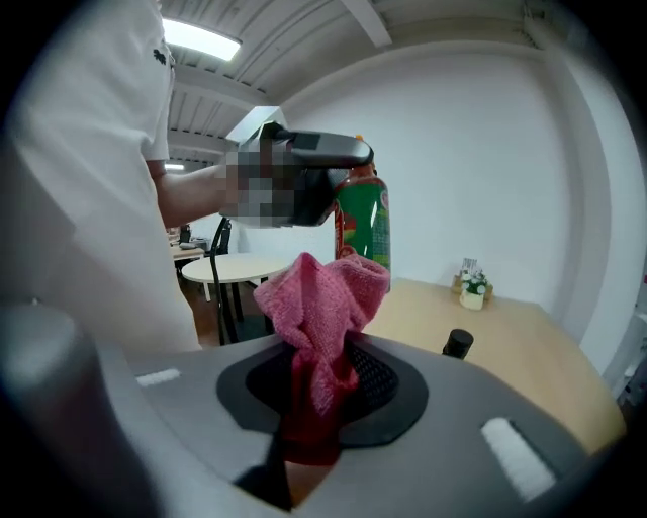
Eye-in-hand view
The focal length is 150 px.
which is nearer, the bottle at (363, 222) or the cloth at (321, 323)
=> The cloth.
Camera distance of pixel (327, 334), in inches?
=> 3.2 in.
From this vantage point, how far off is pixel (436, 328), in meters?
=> 0.446 m.
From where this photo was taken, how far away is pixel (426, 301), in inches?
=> 25.2 in.
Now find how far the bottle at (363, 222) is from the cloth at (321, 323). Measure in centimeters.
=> 8.3 cm.
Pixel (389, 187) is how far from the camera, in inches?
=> 37.3 in.
